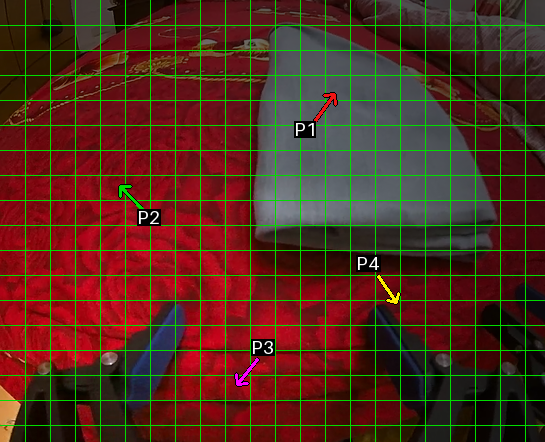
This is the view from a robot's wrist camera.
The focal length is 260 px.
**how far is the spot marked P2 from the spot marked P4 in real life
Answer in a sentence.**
Going straight from the spot marked P4 to the spot marked P2 covers 17.9 centimeters.

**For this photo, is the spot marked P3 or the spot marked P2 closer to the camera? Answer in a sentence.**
Of the spot marked P3 and the spot marked P2, the lower depth value goes to the spot marked P3.

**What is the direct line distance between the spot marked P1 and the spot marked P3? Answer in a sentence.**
The spot marked P3 lies at a distance from the spot marked P1 of about 16.3 centimeters.

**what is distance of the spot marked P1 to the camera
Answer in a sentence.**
The z-distance from the camera to the spot marked P1 is 13.6 centimeters.

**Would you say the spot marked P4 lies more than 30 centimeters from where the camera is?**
no

